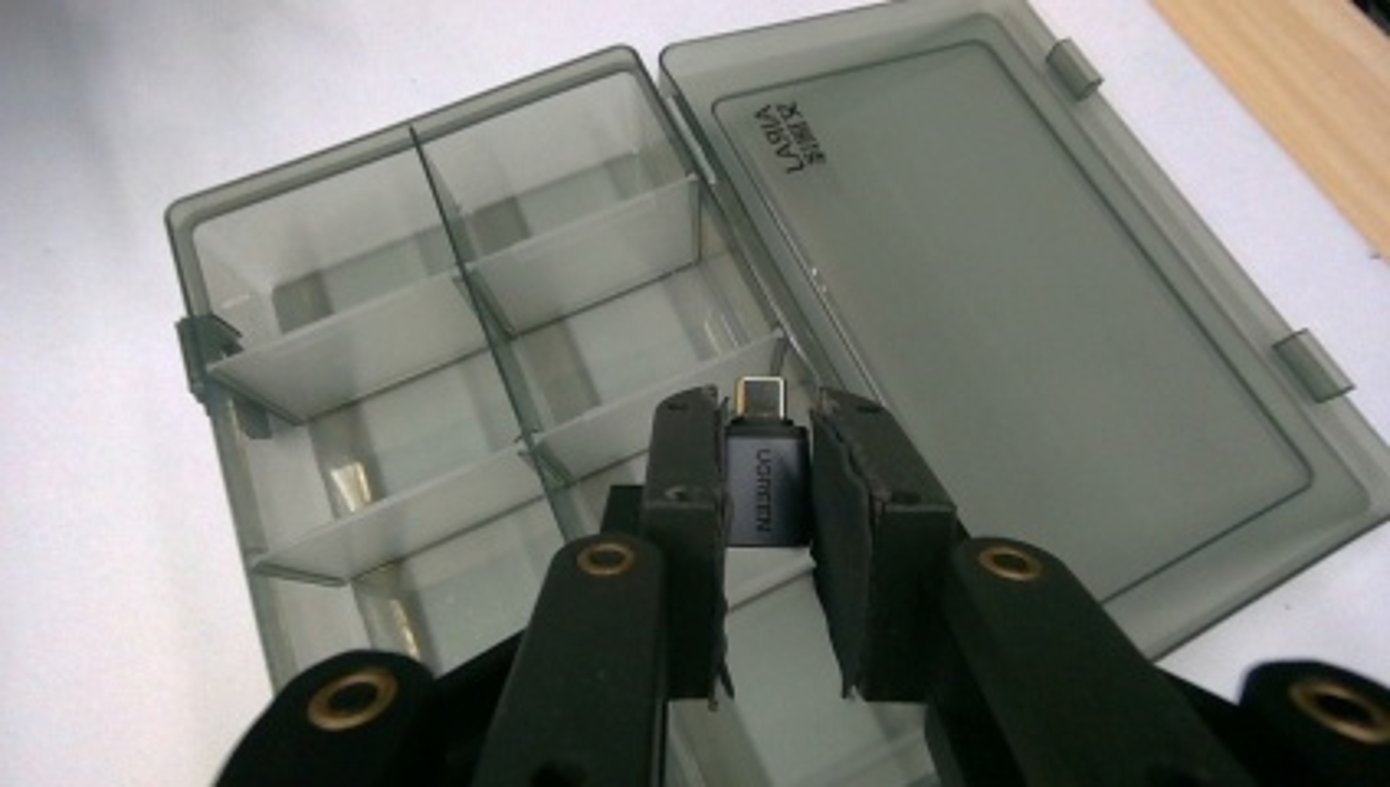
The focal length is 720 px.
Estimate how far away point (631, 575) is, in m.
0.063
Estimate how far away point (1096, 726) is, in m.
0.048
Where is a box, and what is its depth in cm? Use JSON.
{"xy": [870, 214], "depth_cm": 22.3}
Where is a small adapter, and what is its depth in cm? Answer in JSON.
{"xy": [765, 441], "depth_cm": 9.2}
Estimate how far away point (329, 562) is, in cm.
16.9
